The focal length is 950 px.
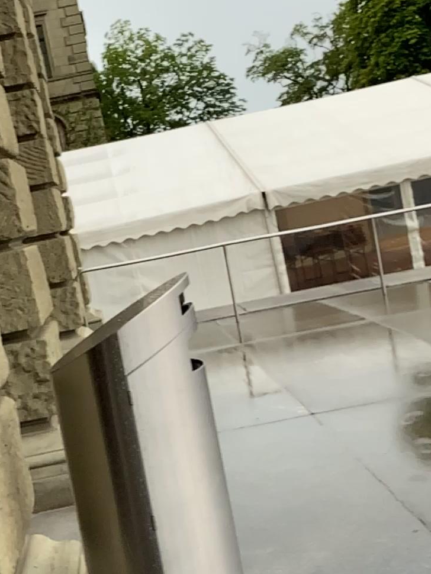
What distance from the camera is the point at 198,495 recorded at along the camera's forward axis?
9.72ft

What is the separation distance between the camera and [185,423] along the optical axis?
293 cm

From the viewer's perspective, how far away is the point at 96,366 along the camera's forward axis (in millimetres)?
2831

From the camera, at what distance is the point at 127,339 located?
2.83 metres

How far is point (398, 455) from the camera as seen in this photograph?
4993 millimetres

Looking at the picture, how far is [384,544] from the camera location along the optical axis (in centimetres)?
388

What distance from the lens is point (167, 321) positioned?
2913 millimetres

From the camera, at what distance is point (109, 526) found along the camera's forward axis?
9.71ft
